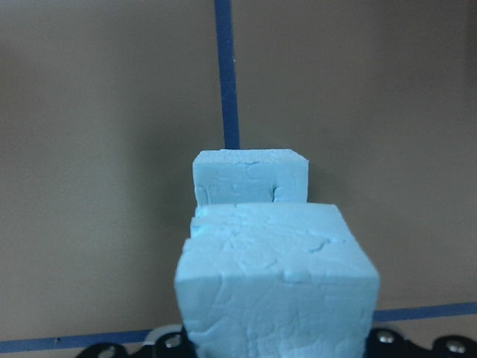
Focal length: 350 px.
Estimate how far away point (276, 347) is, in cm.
11.1
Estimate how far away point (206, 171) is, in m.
0.170
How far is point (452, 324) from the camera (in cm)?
25.6
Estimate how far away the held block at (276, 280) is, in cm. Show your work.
Actual size ≈ 6.2 cm
Opposite edges: (175, 280), (378, 280)
Apparent size = 378 - 175 = 203 px
Distance = focal length × actual size / apparent size = 350 × 6.2 / 203 = 10.7 cm
